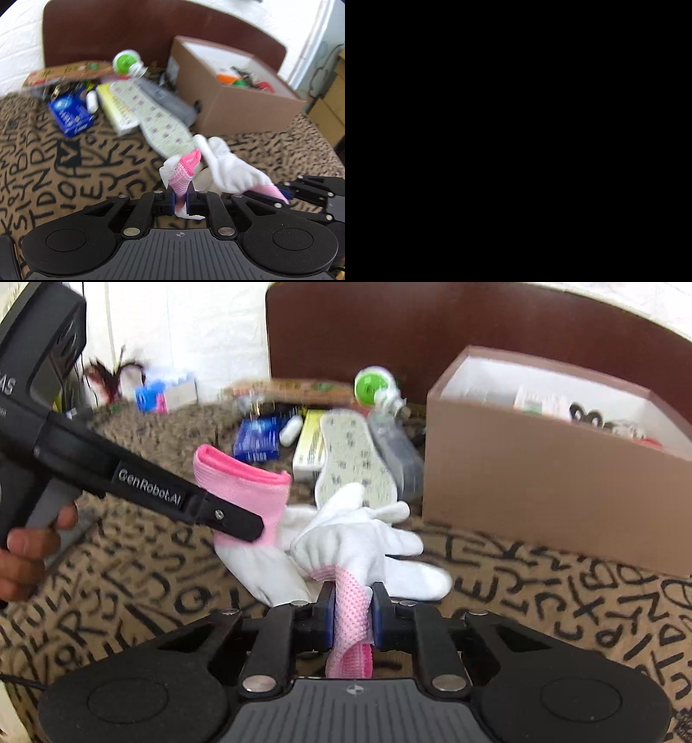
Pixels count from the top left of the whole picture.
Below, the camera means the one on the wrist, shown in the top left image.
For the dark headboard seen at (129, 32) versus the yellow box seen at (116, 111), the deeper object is the dark headboard.
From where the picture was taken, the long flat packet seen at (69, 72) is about 10.0 inches away.
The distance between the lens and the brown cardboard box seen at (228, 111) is 10.6 inches.
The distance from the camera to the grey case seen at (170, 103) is 11.4 inches.
